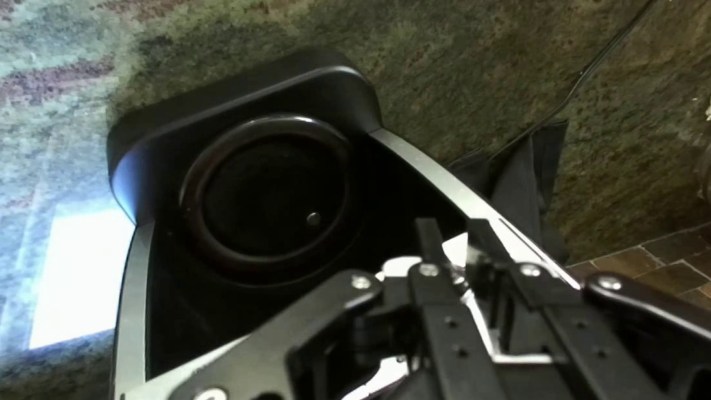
Let me know the depth of the surface at <276, 56>. I need it in cm. Digits only. -> 35.0
What is the distance between the camera and the surface at <58, 110> in cm? Digits only. -> 31.8
which is deeper the surface at <400, 119> or the surface at <209, 39> -> surface at <400, 119>
Tell which is farther away: the surface at <689, 295> or the surface at <47, 323>. -> surface at <689, 295>
Please determine how far apart the surface at <47, 323> and the surface at <276, 56> are. I need it in cm. Digits only. -> 29.3
Depth to the surface at <339, 146>, please. I need it in cm. Digits only. -> 35.3
If you stretched a string from the surface at <400, 119> straight to the surface at <339, 146>, how long would it be in cm? Digits only. -> 8.9
